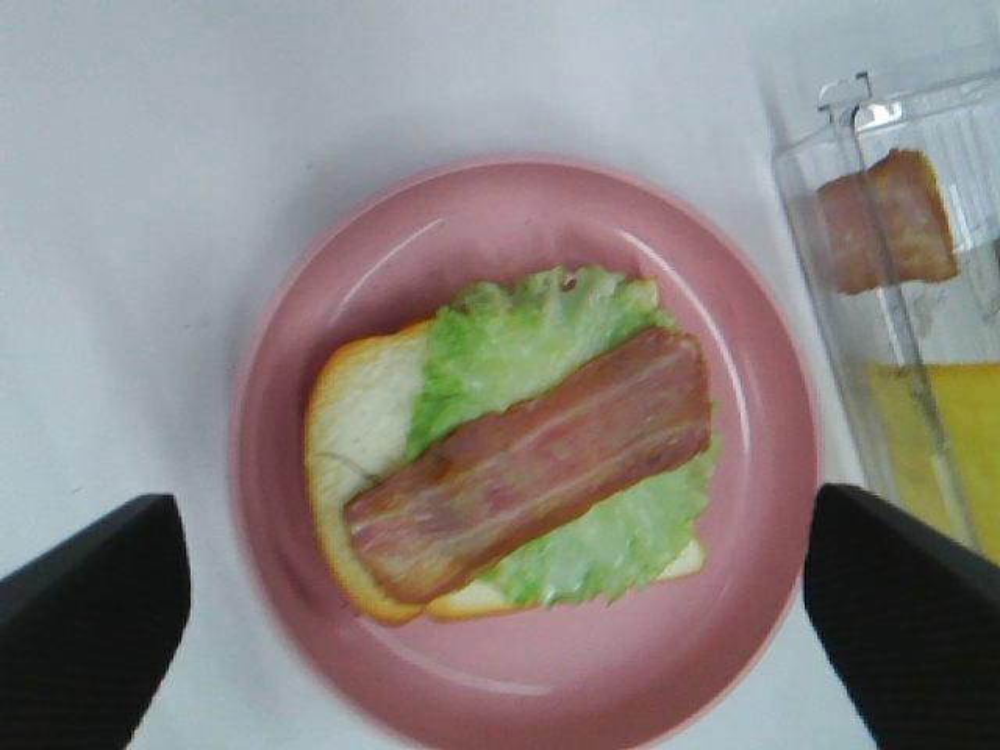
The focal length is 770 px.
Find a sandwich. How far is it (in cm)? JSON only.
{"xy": [511, 452], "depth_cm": 25.2}
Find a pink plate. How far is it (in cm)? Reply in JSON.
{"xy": [591, 675], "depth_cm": 28.1}
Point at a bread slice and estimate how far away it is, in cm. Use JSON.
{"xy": [366, 389], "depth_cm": 24.6}
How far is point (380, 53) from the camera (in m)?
0.27
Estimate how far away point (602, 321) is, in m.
0.27
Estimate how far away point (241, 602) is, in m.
0.26
